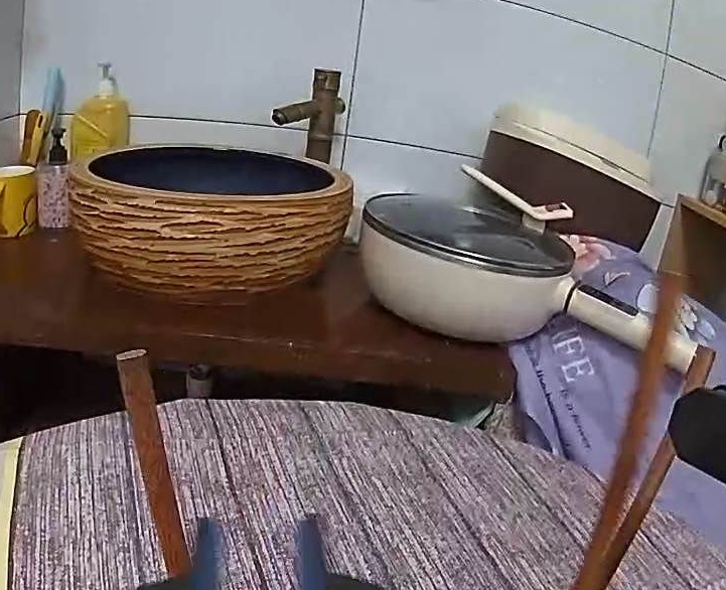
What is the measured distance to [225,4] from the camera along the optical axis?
0.95 m

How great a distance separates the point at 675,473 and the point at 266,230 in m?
0.56

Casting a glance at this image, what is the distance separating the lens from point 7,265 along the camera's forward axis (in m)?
0.76

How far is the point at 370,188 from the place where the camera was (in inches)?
43.23

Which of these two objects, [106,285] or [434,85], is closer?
[106,285]

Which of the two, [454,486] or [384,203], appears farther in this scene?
[384,203]

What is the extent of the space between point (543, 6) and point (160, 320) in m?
0.86

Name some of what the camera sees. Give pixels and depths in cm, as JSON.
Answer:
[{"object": "lidded cream pot", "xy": [463, 265], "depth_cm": 68.3}, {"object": "wooden counter", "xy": [182, 322], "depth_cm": 68.2}, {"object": "woven basin", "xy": [212, 222], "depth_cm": 65.5}]

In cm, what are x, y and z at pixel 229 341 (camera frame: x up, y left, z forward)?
(-5.1, 14.6, 66.5)

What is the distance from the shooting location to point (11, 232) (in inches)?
34.05

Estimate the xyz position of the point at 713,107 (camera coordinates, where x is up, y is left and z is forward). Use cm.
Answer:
(40.4, -73.7, 109.5)

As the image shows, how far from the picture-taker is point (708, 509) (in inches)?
24.19

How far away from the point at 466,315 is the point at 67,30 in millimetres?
822

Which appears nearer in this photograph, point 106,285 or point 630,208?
point 106,285

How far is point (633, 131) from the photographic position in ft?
3.62

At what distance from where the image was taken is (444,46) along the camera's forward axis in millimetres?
1020

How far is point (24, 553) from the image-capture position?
12.59 inches

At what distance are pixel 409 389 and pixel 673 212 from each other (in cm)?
81.2
